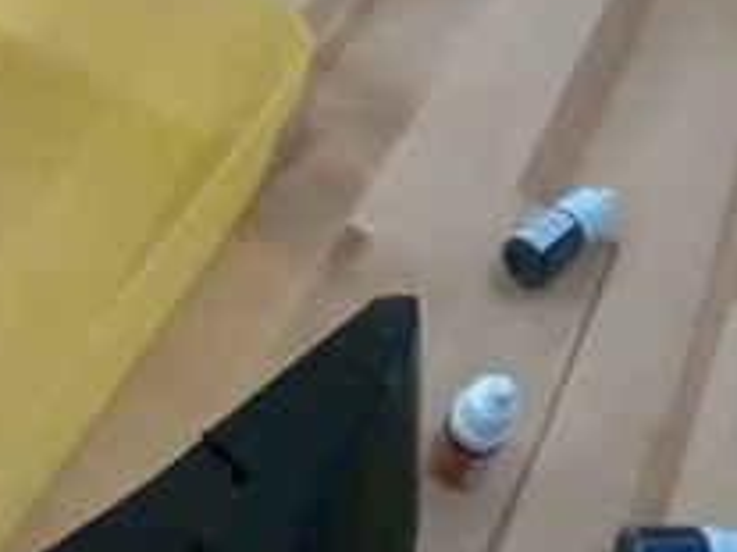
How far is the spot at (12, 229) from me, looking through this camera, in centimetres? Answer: 36.8cm.
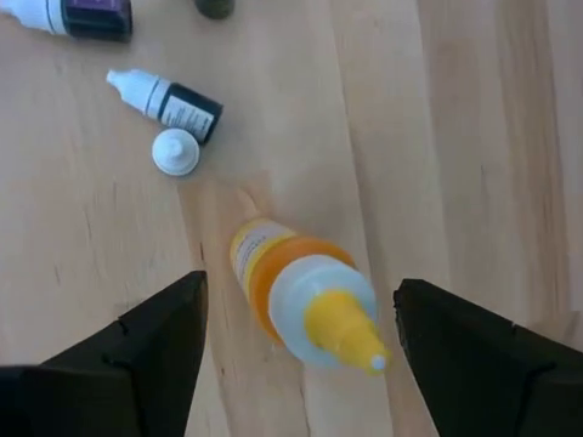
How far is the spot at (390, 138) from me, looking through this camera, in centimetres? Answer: 20.3cm.
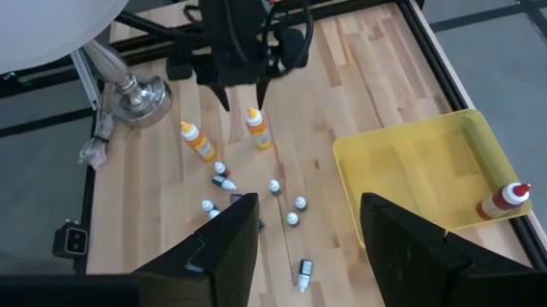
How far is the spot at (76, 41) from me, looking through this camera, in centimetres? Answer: 41.3cm.
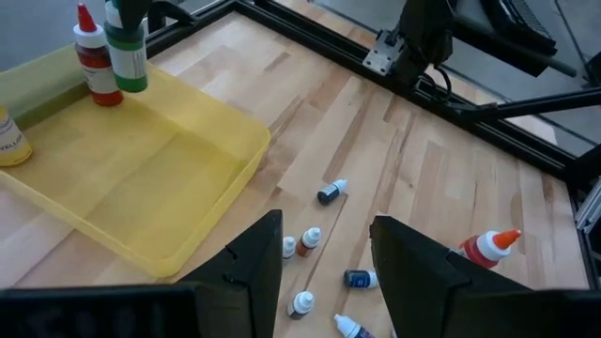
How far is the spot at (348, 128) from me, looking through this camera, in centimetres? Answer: 48.9cm.
